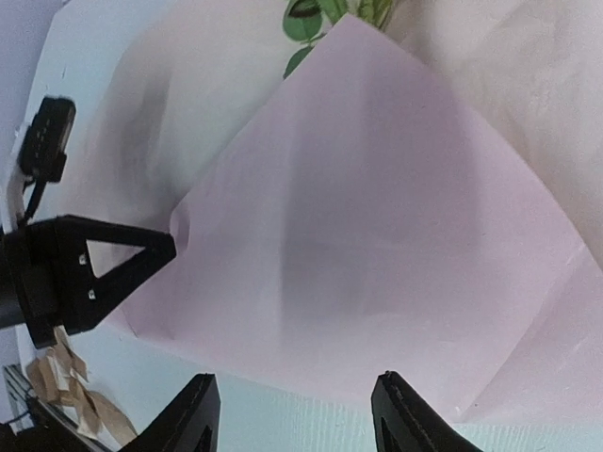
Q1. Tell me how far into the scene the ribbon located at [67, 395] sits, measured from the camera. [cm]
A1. 33.5 cm.

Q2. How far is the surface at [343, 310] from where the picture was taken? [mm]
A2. 192 mm.

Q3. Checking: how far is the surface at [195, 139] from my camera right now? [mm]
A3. 245 mm.

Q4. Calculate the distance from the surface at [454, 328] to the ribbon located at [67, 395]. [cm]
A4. 48.0 cm.

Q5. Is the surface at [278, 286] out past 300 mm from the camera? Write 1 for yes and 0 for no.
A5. 0

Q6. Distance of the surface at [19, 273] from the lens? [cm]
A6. 12.1 cm.

